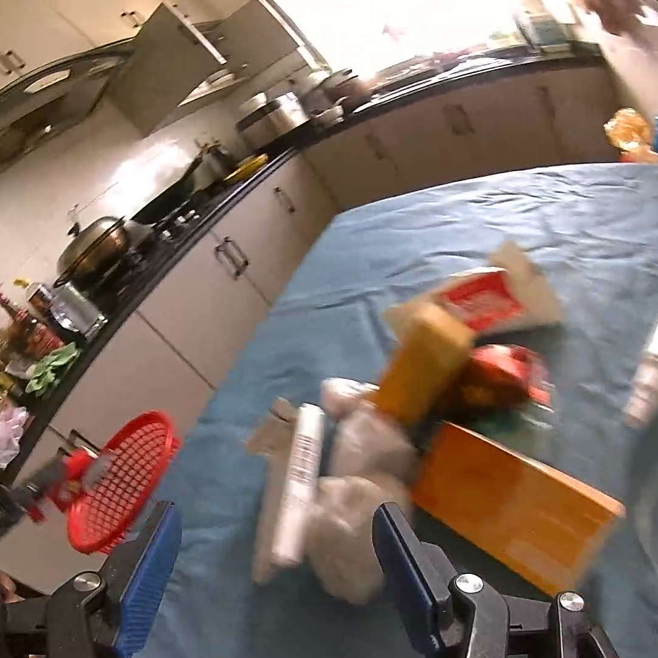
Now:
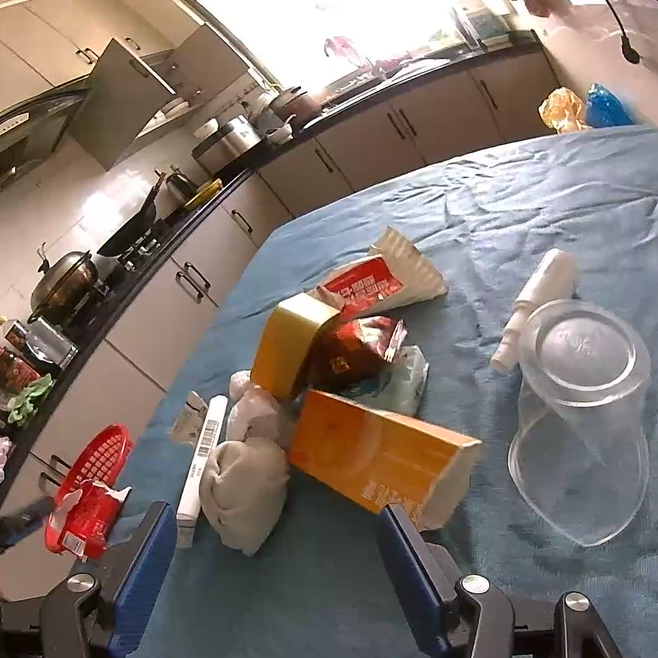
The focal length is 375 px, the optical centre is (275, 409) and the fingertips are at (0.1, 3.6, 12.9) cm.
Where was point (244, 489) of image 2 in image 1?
[368, 537]
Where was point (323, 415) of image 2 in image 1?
[463, 456]
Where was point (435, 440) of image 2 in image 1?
[588, 501]
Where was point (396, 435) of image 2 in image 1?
[548, 491]
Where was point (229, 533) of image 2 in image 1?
[346, 586]
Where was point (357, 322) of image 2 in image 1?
[497, 349]
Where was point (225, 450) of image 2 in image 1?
[354, 491]
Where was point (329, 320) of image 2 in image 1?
[467, 341]
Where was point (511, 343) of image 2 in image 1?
[648, 400]
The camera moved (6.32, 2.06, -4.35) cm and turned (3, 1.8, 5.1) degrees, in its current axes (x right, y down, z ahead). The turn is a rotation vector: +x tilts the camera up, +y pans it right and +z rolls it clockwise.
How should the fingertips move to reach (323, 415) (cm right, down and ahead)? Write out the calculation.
Same point in image 1: (463, 456)
Lens distortion: too large to triangulate
Depth ≈ 21.4 cm
Right of the camera = (x - centre x) × depth / focal length = (323 - 275) × 21.4 / 375 = 2.7 cm
Down from the camera = (y - centre y) × depth / focal length = (415 - 409) × 21.4 / 375 = 0.3 cm
Offset = (right, down, depth) - fingertips = (2.7, 0.3, 21.4) - (0.1, 3.6, 12.9) = (2.6, -3.3, 8.5) cm
Would closing now pinch that exact spot? no
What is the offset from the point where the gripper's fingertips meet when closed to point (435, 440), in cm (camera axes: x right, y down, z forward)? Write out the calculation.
Same point in image 1: (588, 501)
Lens distortion: too large to triangulate
Depth ≈ 16.0 cm
Right of the camera ≈ 7.3 cm
Down from the camera ≈ 1.4 cm
Offset = (right, down, depth) - fingertips = (7.3, 1.4, 16.0) - (0.1, 3.6, 12.9) = (7.2, -2.2, 3.1) cm
Would closing now pinch that exact spot? no
